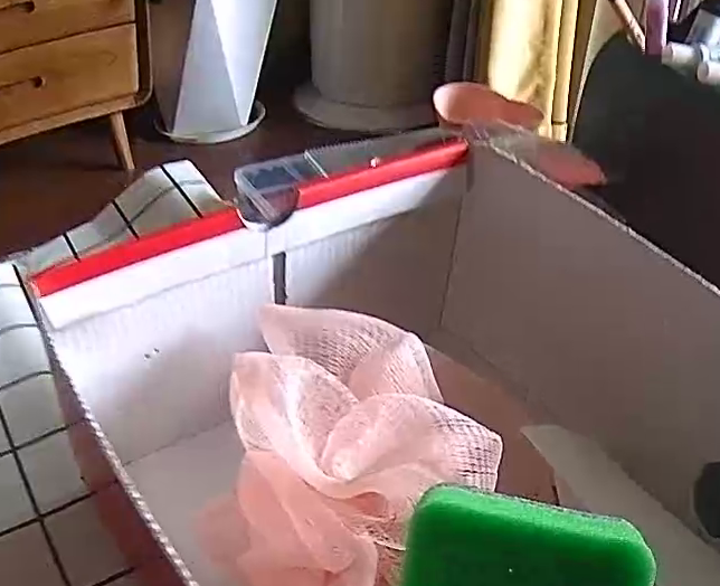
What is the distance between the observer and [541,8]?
4.975ft

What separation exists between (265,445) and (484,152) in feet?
0.583

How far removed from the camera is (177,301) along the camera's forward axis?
0.327 metres

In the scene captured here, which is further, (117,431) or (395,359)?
(117,431)

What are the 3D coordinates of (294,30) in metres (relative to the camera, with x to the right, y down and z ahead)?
(-0.161, -0.599, 1.847)

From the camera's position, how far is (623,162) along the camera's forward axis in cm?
46.5

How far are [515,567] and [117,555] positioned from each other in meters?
0.185

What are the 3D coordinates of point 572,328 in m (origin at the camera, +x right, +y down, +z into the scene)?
(0.093, 0.014, 0.360)

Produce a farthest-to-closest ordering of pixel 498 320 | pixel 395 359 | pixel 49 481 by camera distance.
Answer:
pixel 498 320 → pixel 49 481 → pixel 395 359

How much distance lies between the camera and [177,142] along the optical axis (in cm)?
173.9

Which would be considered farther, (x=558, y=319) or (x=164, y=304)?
(x=558, y=319)

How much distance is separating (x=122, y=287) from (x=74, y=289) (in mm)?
19

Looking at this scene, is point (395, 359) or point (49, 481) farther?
point (49, 481)

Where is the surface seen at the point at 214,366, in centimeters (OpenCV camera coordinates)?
(-6.3, 3.0, 35.8)

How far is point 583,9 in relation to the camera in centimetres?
155.8

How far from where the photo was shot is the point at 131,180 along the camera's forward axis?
1613 millimetres

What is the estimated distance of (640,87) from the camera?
447 millimetres

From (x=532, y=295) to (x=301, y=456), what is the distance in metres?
0.164

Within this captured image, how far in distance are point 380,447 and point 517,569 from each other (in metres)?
0.062

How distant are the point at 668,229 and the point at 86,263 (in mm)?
312

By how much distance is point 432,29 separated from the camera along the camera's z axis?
1.690 metres

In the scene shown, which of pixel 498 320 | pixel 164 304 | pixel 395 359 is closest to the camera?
pixel 395 359

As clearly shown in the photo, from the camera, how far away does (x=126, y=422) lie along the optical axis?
1.127 ft
